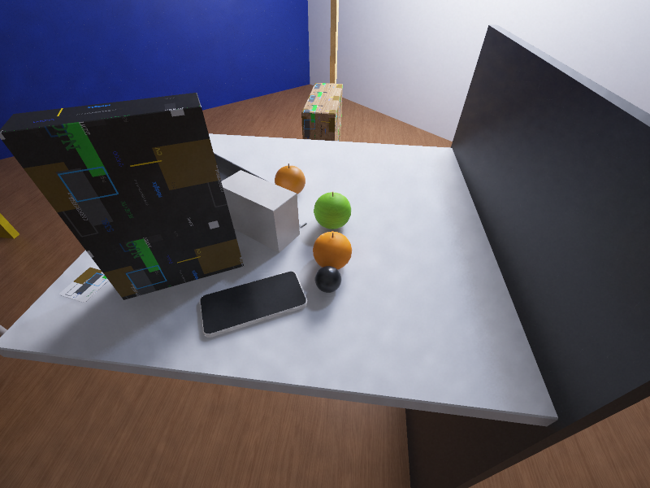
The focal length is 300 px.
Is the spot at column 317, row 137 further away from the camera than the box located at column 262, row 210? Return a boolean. True
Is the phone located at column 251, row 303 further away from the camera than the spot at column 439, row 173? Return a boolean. False
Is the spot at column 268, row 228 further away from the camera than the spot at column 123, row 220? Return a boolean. True
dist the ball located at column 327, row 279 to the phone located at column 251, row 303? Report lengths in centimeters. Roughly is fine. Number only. 12
